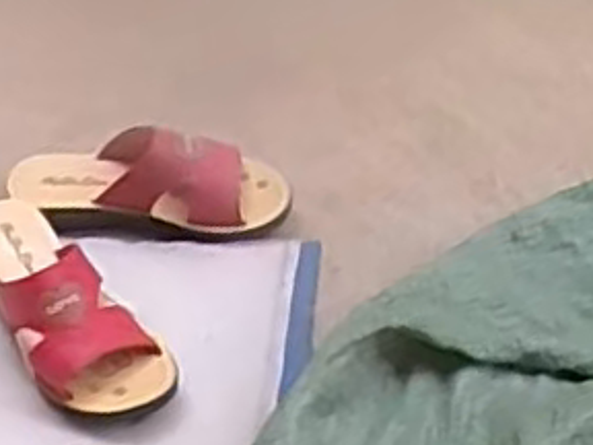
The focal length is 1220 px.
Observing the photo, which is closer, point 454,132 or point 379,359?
point 379,359

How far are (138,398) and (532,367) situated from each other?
279 millimetres

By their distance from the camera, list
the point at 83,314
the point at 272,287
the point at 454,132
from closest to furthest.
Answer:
the point at 83,314, the point at 272,287, the point at 454,132

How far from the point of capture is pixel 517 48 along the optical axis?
107.3 centimetres

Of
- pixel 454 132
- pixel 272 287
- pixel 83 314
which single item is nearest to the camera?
pixel 83 314

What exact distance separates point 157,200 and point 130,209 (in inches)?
0.99

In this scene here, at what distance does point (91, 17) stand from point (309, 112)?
0.902ft

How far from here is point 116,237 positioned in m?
0.980

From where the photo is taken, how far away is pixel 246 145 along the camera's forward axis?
1043 mm

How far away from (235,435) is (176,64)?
14.96 inches

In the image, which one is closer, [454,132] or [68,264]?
[68,264]

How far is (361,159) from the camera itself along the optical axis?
3.465ft

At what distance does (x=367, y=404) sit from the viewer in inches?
33.86

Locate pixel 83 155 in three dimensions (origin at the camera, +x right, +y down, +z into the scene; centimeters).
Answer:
(-18.0, -5.6, 102.0)

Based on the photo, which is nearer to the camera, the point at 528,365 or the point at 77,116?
the point at 528,365

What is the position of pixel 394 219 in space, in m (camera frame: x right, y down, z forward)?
(0.080, -0.003, 1.004)

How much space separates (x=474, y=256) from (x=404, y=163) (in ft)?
0.464

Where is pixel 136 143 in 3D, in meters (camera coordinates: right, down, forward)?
(-0.131, -0.065, 0.995)

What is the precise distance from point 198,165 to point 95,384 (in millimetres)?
195

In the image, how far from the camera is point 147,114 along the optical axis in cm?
104.6

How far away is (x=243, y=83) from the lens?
3.426 feet

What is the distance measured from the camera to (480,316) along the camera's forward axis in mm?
910

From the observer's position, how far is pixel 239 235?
98.2 centimetres
